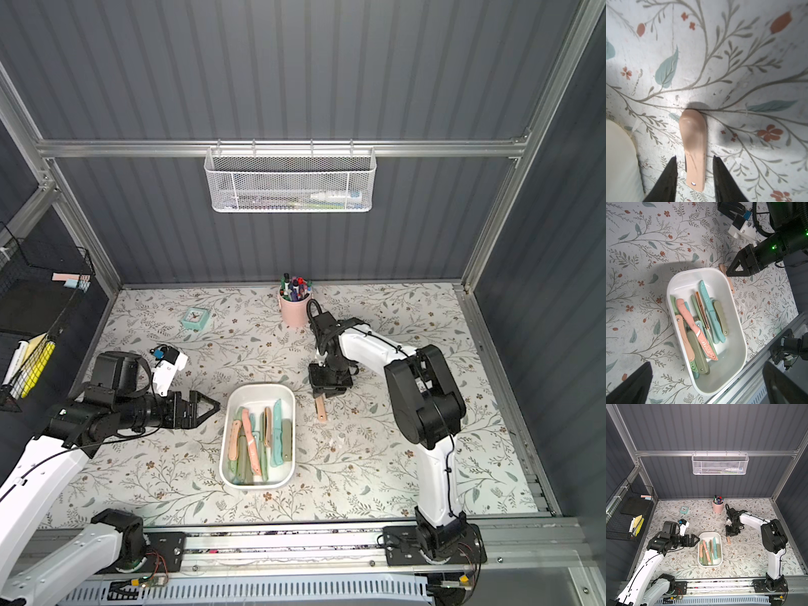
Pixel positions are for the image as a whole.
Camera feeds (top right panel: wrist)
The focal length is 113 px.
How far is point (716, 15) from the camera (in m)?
0.065
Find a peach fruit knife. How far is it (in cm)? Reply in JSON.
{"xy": [694, 150], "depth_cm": 9.9}
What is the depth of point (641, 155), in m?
0.147
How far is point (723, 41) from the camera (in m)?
0.069
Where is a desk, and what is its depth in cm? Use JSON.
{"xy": [767, 78], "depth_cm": 7.1}
